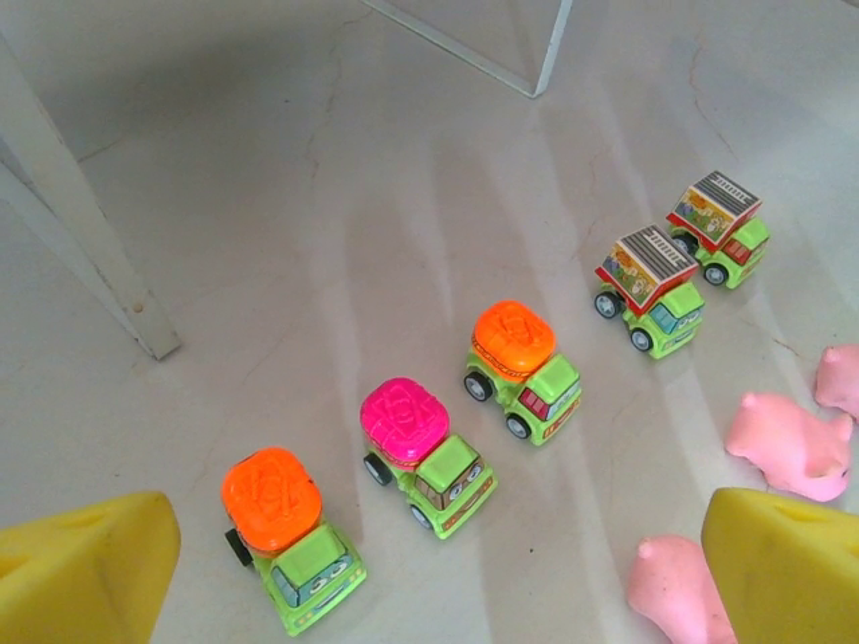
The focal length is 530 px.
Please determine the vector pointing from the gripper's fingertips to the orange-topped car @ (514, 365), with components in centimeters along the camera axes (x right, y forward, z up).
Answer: [2.9, 10.1, 1.9]
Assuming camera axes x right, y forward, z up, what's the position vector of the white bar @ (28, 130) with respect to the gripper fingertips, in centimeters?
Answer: [-10.1, 3.6, 8.2]
